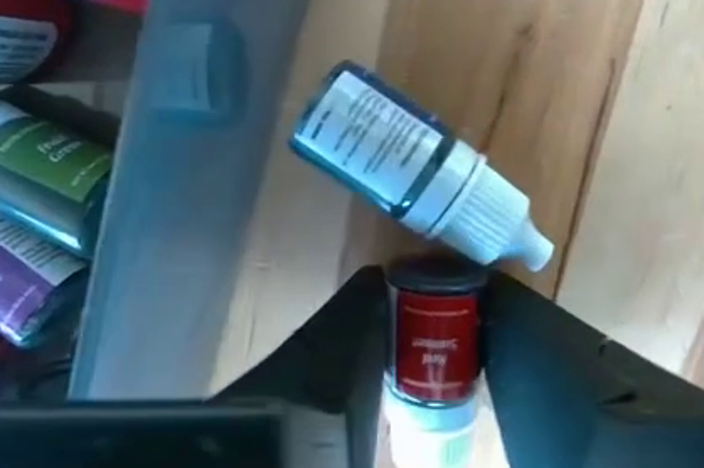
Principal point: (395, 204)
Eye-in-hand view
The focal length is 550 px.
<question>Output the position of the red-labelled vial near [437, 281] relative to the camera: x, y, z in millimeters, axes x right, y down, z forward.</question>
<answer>(7, 12, 87)</answer>
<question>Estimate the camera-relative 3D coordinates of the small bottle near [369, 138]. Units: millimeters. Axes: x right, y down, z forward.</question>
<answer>(-4, -9, 77)</answer>
